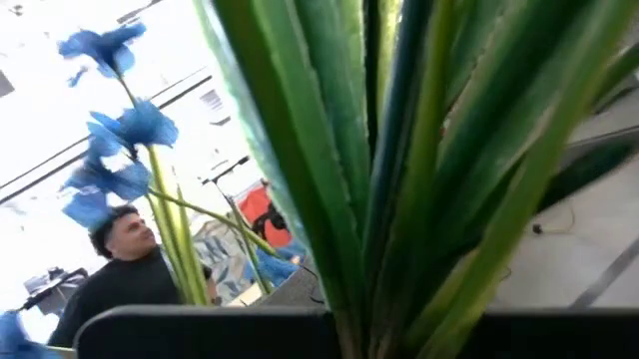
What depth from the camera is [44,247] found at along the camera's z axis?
8.154 feet

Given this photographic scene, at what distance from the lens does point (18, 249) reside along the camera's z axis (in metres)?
2.448

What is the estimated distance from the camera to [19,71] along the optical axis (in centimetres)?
187.2

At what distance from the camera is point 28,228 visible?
2428 millimetres

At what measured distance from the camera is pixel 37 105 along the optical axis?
74.69 inches

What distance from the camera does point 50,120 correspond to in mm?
1910

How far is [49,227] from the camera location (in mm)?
2458
